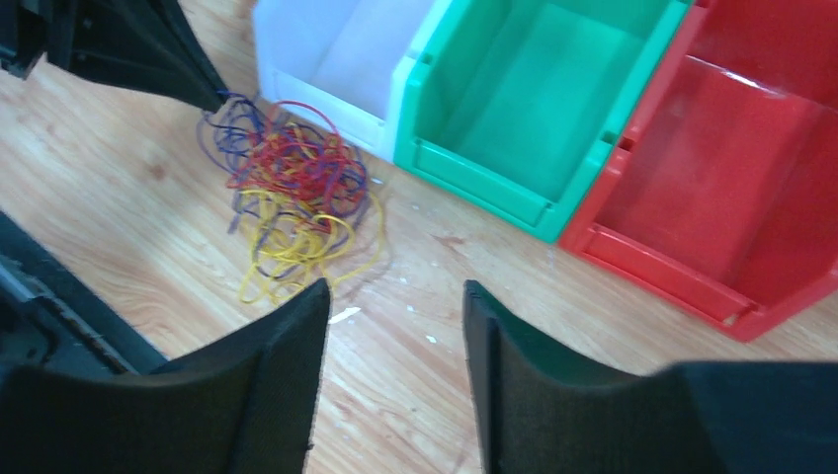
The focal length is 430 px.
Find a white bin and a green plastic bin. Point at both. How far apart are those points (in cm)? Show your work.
White bin: pixel (339, 46), depth ≈ 35.1 cm
Green plastic bin: pixel (534, 69), depth ≈ 31.7 cm
Gap in the image plane ≈ 15.5 cm
Depth gap = 35.1 - 31.7 = 3.4 cm
Total distance = √(gap in the image plane² + depth gap²) = √(15.5² + 3.4²) = 15.9 cm
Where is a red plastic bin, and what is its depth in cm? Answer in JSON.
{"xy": [706, 219], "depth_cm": 28.0}
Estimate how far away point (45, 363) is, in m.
0.354
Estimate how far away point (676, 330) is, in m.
0.275
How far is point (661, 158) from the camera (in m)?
0.290
